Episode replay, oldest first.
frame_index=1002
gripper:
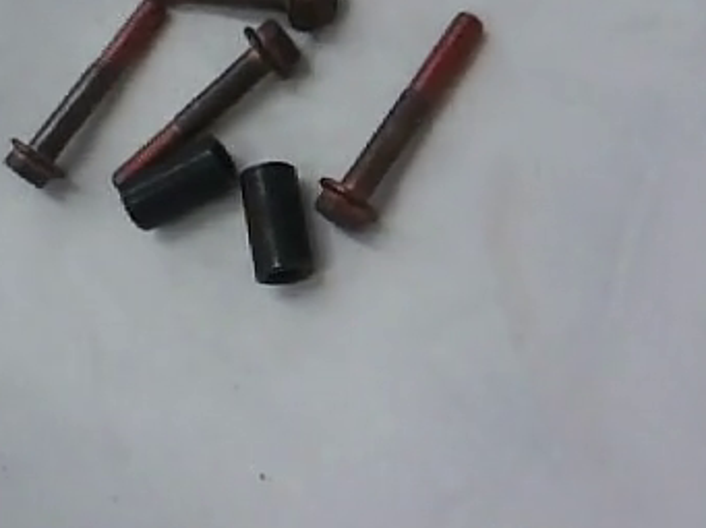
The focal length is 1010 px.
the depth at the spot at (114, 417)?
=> 31.8 cm.
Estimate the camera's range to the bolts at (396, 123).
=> 30.1 cm.
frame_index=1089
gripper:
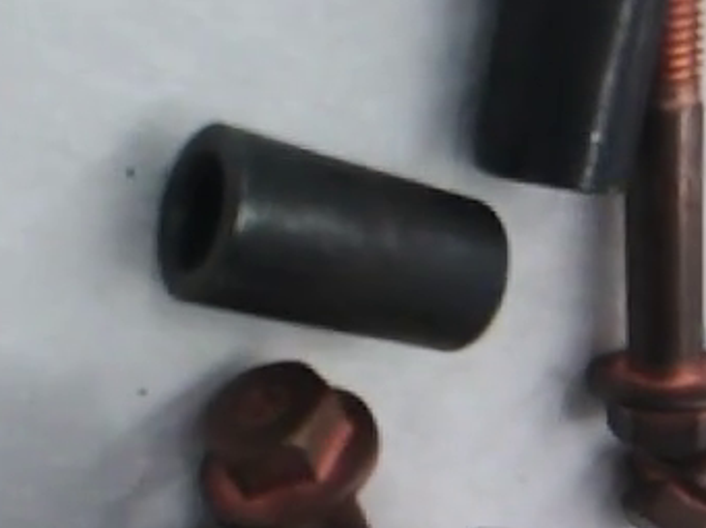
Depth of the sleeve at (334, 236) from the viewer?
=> 10.0 cm.
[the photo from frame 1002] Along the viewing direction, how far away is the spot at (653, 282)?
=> 27.3 cm.
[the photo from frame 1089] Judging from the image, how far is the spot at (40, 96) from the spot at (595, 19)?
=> 5.7 cm.
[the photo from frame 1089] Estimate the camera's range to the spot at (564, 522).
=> 14.6 cm.
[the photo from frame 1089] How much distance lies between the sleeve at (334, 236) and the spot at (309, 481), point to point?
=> 2.6 cm.
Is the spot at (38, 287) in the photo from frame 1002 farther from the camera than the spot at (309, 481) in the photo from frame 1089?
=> Yes.
